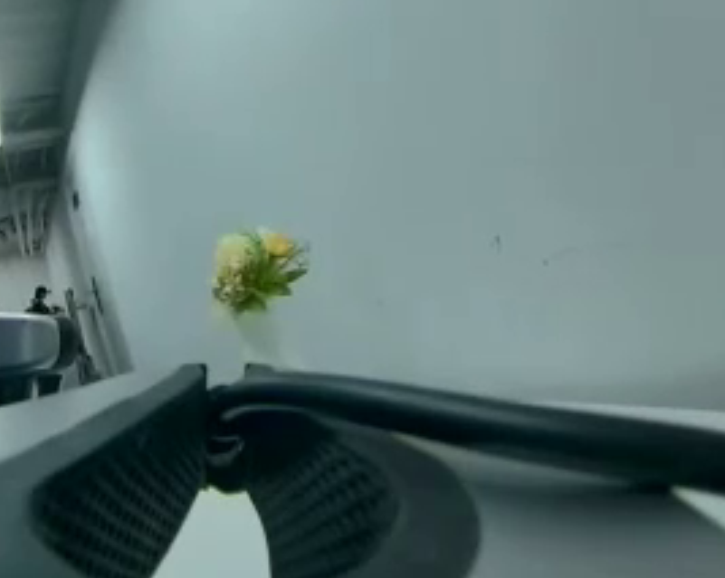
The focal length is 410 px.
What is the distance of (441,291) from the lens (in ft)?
2.114

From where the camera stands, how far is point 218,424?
0.357ft

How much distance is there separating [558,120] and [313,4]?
0.438 metres

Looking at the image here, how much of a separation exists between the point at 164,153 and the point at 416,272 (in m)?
0.966

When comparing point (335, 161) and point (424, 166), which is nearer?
point (424, 166)

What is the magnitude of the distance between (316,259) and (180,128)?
2.048ft

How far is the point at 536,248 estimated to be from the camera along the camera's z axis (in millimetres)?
527

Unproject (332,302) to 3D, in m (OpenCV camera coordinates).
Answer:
(-0.057, 0.027, 0.823)

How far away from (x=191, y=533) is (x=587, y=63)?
708mm

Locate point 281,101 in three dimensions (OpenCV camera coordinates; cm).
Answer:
(-14.4, -35.9, 72.9)

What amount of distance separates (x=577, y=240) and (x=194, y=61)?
944 millimetres

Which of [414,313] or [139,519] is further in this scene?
[414,313]

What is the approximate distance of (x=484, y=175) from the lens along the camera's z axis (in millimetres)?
534

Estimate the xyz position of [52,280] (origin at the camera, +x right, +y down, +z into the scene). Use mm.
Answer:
(-2954, 88, 3300)

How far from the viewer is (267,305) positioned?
1.818 ft

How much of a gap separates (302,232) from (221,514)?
514 mm

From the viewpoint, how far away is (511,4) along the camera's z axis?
0.421 meters

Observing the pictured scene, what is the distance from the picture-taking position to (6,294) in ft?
10.014

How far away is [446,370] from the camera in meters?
0.686

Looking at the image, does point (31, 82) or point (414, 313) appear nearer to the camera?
point (414, 313)

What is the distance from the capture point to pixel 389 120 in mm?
592

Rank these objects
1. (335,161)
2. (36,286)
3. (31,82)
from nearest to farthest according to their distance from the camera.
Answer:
(335,161) → (31,82) → (36,286)

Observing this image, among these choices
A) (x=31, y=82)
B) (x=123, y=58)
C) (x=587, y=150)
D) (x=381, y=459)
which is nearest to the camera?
(x=381, y=459)
